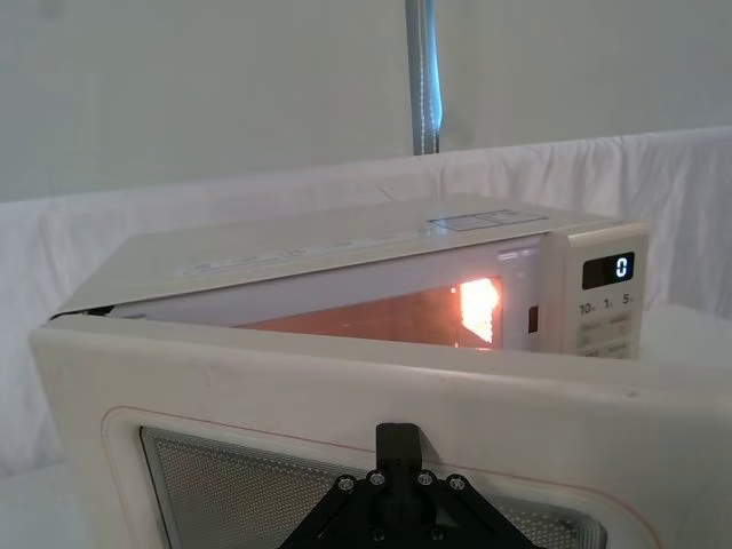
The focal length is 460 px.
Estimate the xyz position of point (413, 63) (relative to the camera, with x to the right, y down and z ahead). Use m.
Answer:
(0.086, -0.416, 0.884)

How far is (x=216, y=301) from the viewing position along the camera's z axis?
266mm

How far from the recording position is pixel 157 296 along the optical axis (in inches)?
10.64

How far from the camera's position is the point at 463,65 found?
92.2cm

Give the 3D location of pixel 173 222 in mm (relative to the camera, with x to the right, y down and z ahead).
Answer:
(-250, -68, 576)

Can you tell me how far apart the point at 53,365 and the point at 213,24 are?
0.735 meters

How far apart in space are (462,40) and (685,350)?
2.273 feet

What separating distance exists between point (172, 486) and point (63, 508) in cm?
35.9

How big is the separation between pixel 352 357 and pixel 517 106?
95.9 centimetres

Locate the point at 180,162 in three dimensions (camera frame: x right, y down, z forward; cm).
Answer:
(-33.7, -20.1, 80.4)

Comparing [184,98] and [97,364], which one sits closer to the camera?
[97,364]

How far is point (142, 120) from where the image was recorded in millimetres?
774

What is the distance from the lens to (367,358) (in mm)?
175

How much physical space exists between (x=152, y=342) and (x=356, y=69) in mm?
786

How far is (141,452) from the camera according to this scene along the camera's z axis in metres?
0.218

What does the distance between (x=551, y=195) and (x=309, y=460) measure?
27.56 inches

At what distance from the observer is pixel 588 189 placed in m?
0.786

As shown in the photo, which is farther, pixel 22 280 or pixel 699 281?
pixel 699 281

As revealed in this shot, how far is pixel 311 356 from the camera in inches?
7.04

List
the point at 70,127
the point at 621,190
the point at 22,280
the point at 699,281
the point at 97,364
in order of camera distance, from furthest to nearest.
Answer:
the point at 699,281 > the point at 621,190 > the point at 70,127 > the point at 22,280 > the point at 97,364

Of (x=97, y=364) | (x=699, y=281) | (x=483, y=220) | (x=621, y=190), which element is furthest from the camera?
(x=699, y=281)

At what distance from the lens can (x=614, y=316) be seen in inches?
14.68

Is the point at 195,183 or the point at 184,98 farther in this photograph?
the point at 184,98
